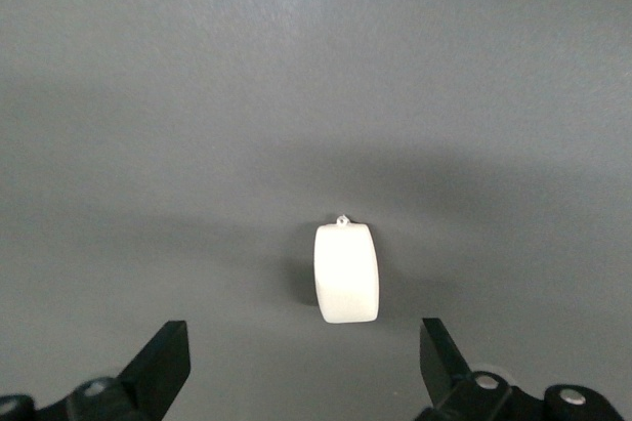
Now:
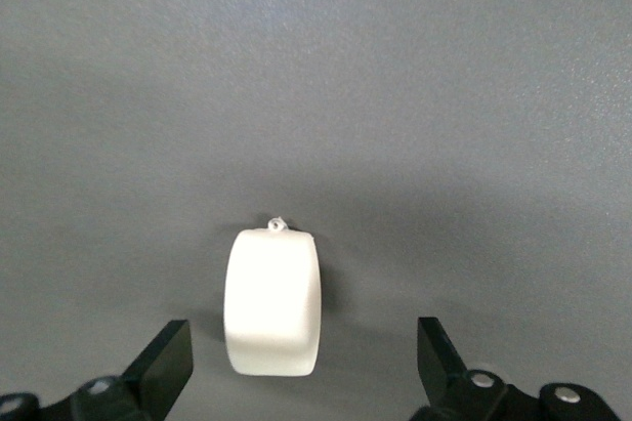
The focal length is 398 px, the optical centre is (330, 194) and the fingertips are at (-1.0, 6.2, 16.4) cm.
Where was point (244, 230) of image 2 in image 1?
[320, 227]
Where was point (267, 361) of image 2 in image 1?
[346, 315]
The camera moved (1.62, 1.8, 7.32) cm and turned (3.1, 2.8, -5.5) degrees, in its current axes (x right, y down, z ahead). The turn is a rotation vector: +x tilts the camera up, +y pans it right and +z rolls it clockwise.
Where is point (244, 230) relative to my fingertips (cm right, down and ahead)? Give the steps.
In image 1: (320, 227)
Lens distortion: small
With the camera's turn undone = (320, 227) rotated by (-3.1, -2.8, 5.5) degrees = (296, 247)
Shift in x = 296 - 244 = 52 px
Pixels from centre = 296 - 330 = -34 px
Depth = (focal length * move right - pixels from centre * move ahead) / shift = (398 * 1.62 - (-34) * 7.32) / 52 = (644.76 - (-248.88)) / 52 = 893.64 / 52 = 17.2 cm
Right of the camera = (x - centre x) * depth / focal length = (244 - 330) * 17.2 / 398 = -3.7 cm
Down from the camera = (y - centre y) * depth / focal length = (230 - 194) * 17.2 / 398 = 1.6 cm
Offset = (right, down, depth) - fingertips = (-3.7, 1.6, 17.2) - (-1.0, 6.2, 16.4) = (-2.7, -4.6, 0.8) cm
Is that point where the fingertips would close? no
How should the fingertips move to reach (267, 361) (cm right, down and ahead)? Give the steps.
In image 1: (346, 315)
Lens distortion: small
With the camera's turn undone = (346, 315) rotated by (-3.1, -2.8, 5.5) degrees = (314, 339)
Shift in x = 314 - 267 = 47 px
Pixels from centre = 314 - 330 = -16 px
Depth = (focal length * move right - pixels from centre * move ahead) / shift = (398 * 1.62 - (-16) * 7.32) / 47 = (644.76 - (-117.12)) / 47 = 761.88 / 47 = 16.2 cm
Right of the camera = (x - centre x) * depth / focal length = (267 - 330) * 16.2 / 398 = -2.6 cm
Down from the camera = (y - centre y) * depth / focal length = (361 - 194) * 16.2 / 398 = 6.8 cm
Offset = (right, down, depth) - fingertips = (-2.6, 6.8, 16.2) - (-1.0, 6.2, 16.4) = (-1.6, 0.6, -0.2) cm
Is that point where the fingertips would close? yes
